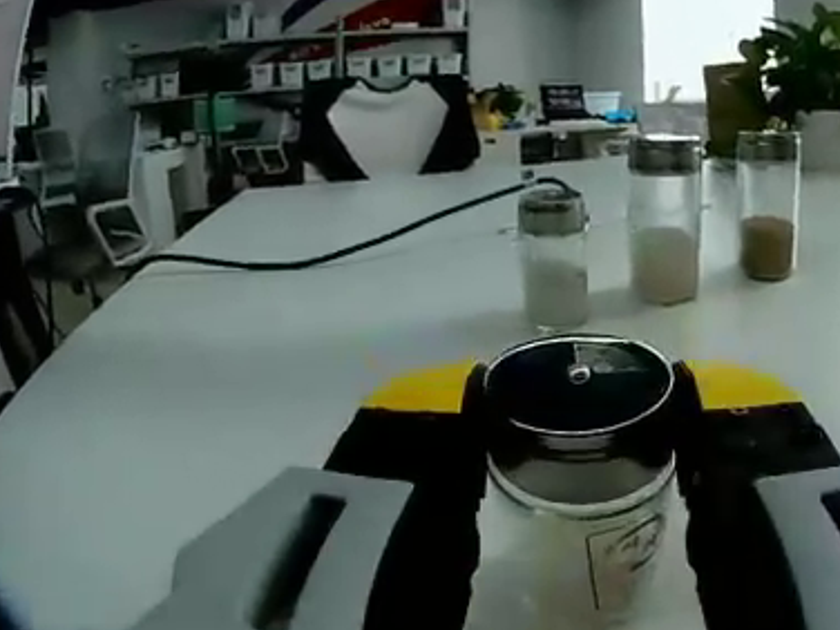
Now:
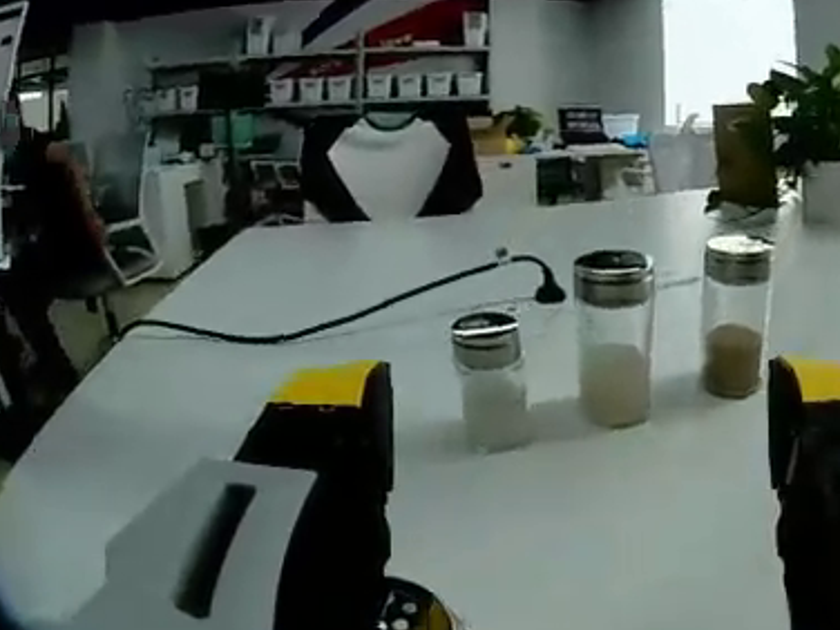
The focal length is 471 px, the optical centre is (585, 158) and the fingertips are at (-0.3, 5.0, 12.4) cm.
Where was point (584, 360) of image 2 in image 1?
[633, 245]
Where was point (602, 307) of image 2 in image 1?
[657, 174]
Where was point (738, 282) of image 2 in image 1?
[771, 162]
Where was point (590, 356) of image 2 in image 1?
[639, 240]
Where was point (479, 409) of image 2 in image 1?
[540, 288]
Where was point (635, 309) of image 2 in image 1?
[686, 180]
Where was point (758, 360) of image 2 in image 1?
[790, 250]
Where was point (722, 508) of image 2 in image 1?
[784, 366]
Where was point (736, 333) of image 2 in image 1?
[769, 222]
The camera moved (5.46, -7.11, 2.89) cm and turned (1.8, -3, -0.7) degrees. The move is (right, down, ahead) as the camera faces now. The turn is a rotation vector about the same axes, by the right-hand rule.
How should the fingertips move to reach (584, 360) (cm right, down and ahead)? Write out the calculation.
Same point in image 1: (633, 245)
Lens distortion: too large to triangulate
Depth by eye ≈ 30.1 cm
Right of the camera ≈ -0.1 cm
Down from the camera ≈ 13.8 cm
From the fingertips = (right, down, depth) − fingertips = (-0.1, 13.8, 30.1) − (-0.3, 5.0, 12.4) = (0.2, 8.8, 17.7) cm
Would the fingertips close on that exact spot? no
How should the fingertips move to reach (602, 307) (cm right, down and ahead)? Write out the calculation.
Same point in image 1: (657, 174)
Lens distortion: small
Without the rotation = (657, 174) rotated by (-1.8, 3, 0.7) degrees = (682, 190)
Disparity in y = 190 − 307 = -117 px
Pixels from centre = 190 − 158 = 32 px
Depth = (focal length × move down − pixels from centre × move ahead) / disparity = (471 × (-7.11) − 32 × 2.89) / (-117) = (-3348.81 − 92.48) / (-117) = -3441.29 / (-117) = 29.4 cm
Right of the camera ≈ 1.1 cm
Down from the camera ≈ 9.6 cm
From the fingertips = (right, down, depth) − fingertips = (1.1, 9.6, 29.4) − (-0.3, 5.0, 12.4) = (1.4, 4.6, 17.0) cm
Would the fingertips close on that exact spot? no
